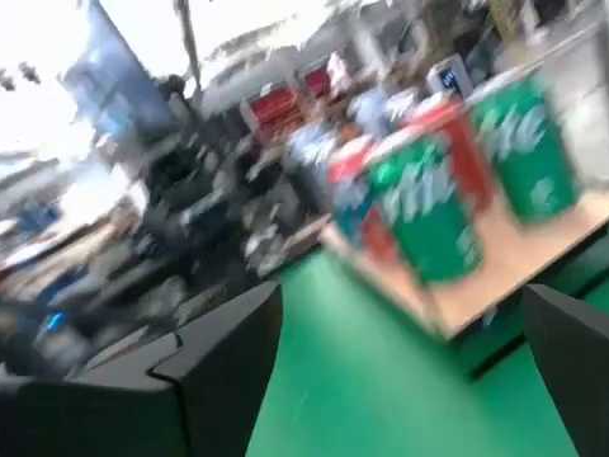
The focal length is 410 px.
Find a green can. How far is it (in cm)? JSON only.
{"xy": [515, 122], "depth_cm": 32.7}
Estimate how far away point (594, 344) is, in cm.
7.7
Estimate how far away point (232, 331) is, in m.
0.075
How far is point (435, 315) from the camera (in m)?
0.326
